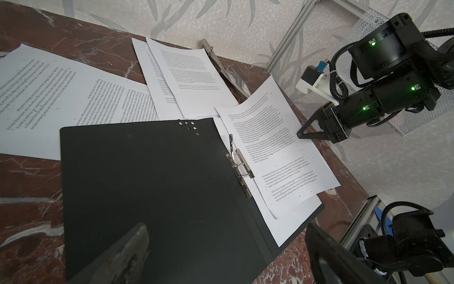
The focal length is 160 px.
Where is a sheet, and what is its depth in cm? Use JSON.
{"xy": [292, 172], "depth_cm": 40.3}
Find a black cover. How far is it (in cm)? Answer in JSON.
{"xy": [150, 173], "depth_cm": 26.3}
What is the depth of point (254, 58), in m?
0.810
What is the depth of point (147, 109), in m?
0.336
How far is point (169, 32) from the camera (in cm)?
54.8
